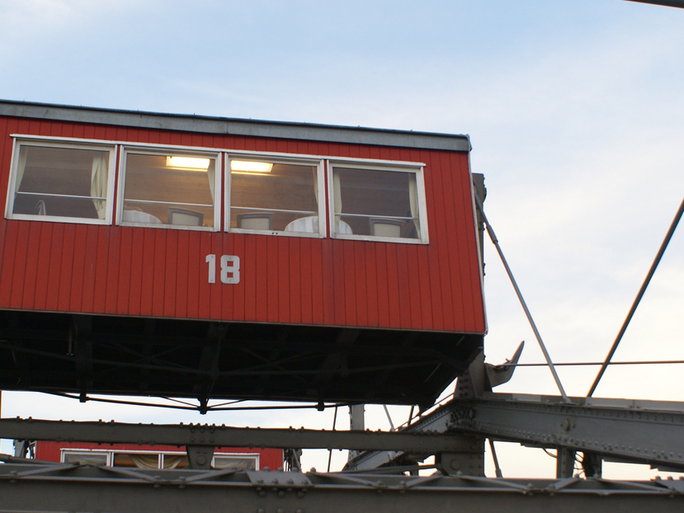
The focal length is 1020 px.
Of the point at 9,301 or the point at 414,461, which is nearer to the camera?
the point at 9,301

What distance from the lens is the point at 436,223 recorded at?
1441 centimetres

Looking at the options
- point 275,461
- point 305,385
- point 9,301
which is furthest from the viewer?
point 275,461

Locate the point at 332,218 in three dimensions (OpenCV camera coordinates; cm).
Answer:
(-14, -51, 1406)

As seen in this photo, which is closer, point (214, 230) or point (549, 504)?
point (549, 504)

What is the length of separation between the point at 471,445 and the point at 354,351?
2667mm

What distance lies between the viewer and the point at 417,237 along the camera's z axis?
46.9ft

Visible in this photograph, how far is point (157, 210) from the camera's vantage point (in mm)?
13992

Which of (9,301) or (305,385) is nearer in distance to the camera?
(9,301)

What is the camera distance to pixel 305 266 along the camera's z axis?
539 inches

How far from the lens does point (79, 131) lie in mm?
13914

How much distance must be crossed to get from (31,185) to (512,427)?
7356mm

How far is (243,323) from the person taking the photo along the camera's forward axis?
528 inches

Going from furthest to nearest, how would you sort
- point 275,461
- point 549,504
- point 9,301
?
point 275,461
point 9,301
point 549,504

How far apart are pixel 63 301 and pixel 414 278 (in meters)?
4.68

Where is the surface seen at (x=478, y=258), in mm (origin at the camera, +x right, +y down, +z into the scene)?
(1917, 33, 14379)

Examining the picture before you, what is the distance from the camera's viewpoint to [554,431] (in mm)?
12687

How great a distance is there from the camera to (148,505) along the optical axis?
29.9 feet

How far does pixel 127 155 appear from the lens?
13.9 meters

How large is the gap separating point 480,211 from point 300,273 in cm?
334

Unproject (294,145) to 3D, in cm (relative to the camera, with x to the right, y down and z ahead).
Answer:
(-67, -155, 1435)

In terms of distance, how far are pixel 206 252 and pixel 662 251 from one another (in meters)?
5.76

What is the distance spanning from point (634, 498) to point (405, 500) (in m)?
2.22
